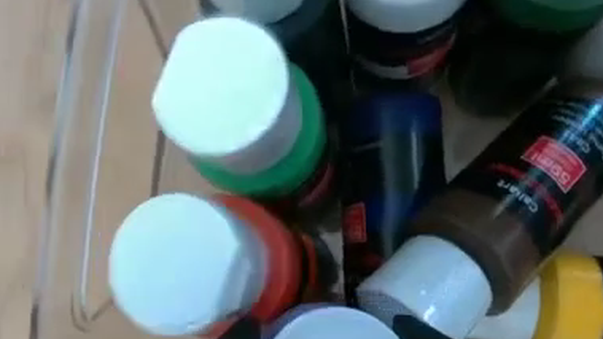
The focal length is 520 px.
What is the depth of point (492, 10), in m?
0.114
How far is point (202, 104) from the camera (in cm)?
9.0
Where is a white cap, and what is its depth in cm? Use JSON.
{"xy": [186, 272], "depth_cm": 8.7}
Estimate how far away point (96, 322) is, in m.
0.205
